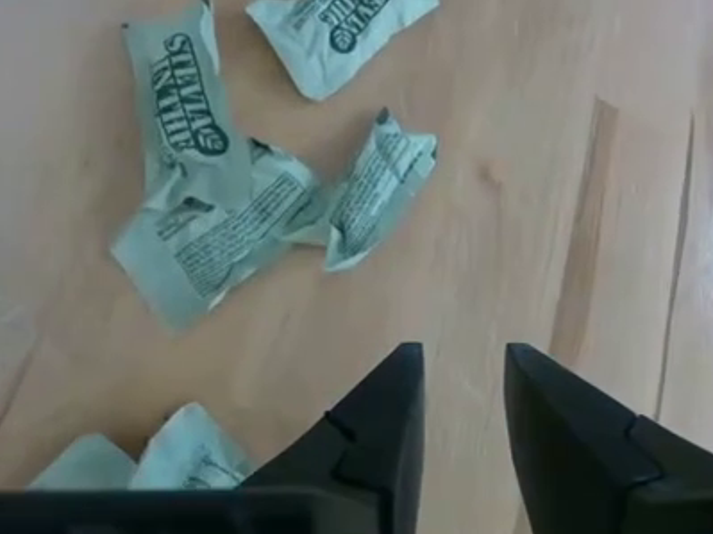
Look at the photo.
**Measure how far the spot at (118, 400) and the spot at (18, 359) are from each other.
[A] 2.3 cm
[B] 1.0 cm
[C] 0.5 cm**
A

**How far off is the spot at (560, 161) from whoever took this picture?
[A] 19.0 cm
[B] 30.5 cm**
A

**Which has the larger distance to the camera, the spot at (610, 315) or the spot at (9, 286)?
[A] the spot at (610, 315)
[B] the spot at (9, 286)**
A

